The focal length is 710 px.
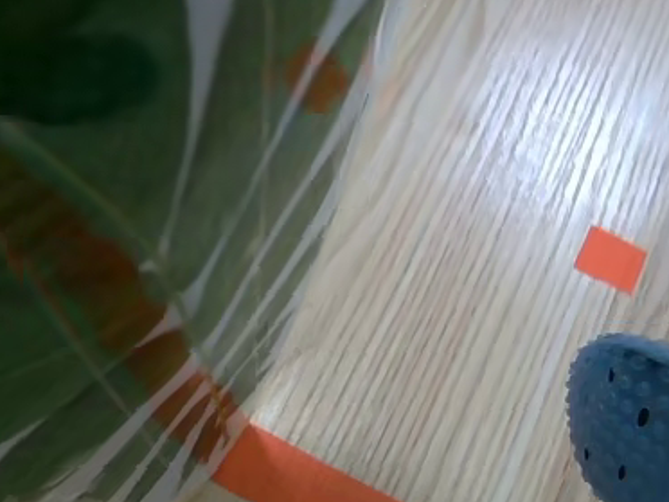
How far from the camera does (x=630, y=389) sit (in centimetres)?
10.0

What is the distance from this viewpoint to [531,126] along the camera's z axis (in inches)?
10.33

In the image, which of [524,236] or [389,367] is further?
[524,236]

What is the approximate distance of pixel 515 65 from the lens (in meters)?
0.275

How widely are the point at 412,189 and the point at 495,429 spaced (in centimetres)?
8.4

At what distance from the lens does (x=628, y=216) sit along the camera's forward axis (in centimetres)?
24.7

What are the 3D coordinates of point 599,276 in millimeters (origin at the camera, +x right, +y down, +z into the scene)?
(84, 9, 235)

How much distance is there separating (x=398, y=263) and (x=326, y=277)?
24mm

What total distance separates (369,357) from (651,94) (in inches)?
5.79

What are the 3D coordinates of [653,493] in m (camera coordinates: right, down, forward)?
(0.043, 0.033, 0.096)

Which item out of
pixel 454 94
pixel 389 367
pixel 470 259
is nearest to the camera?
pixel 389 367

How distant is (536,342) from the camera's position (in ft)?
0.726

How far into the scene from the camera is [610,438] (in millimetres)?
104

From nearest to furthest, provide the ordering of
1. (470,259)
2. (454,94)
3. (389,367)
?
(389,367), (470,259), (454,94)

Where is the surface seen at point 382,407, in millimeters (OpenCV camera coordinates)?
(14, 46, 207)

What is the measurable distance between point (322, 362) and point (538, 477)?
7.0cm

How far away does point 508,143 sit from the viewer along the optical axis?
258 mm

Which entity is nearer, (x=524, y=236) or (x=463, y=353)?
(x=463, y=353)

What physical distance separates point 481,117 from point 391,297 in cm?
7.9

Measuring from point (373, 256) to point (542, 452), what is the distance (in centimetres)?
7.8

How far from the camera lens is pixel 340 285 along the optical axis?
22.6 centimetres

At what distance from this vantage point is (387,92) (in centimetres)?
26.5
